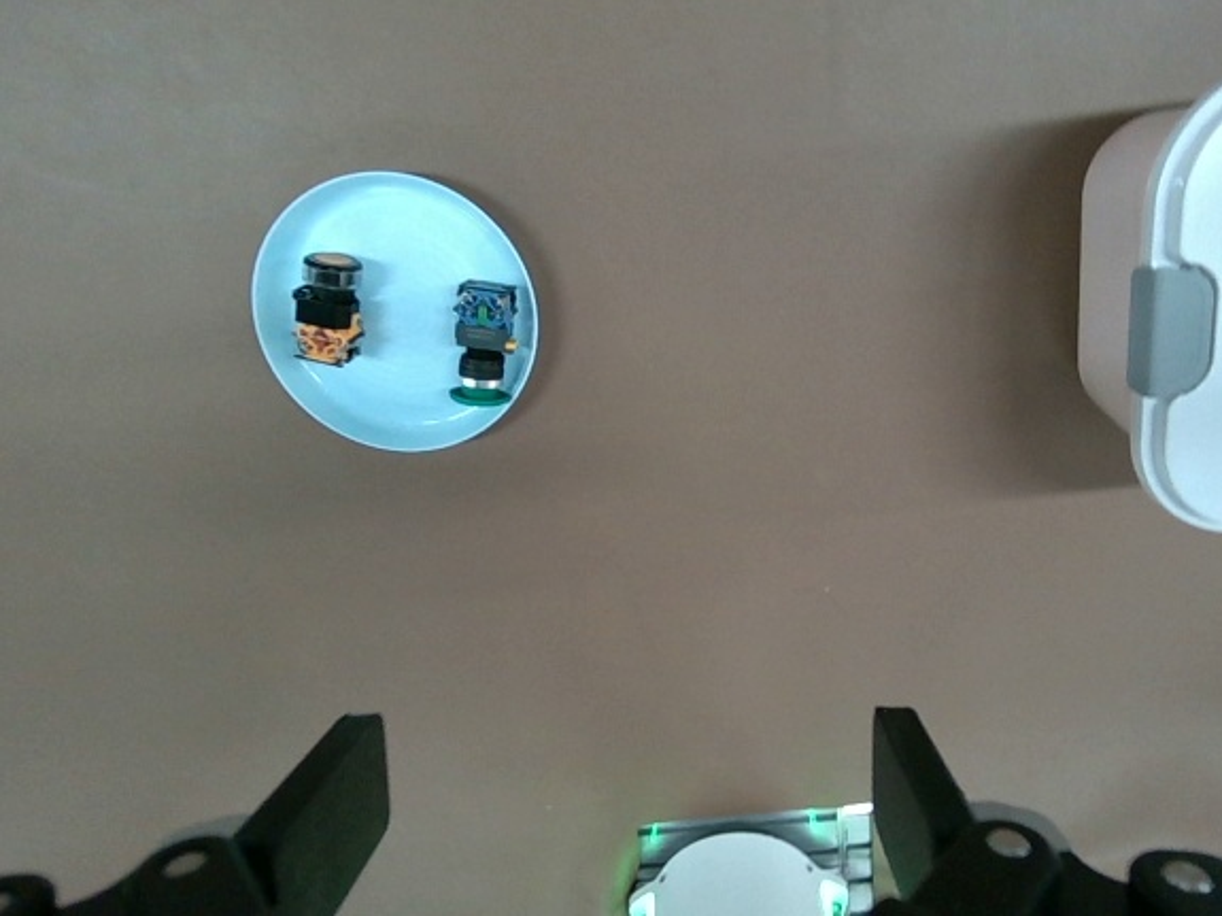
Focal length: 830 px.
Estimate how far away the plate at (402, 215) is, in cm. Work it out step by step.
True span ≈ 18.4 cm
Opposite edges: (300, 406), (490, 217)
Span in pixels = √((490 − 300)² + (406 − 217)²) = 268 px
Distance = focal length × true span / span in pixels = 830 × 18.4 / 268 = 57.0 cm
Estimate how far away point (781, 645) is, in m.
0.64
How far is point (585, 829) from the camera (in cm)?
69.7
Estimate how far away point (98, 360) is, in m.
0.56
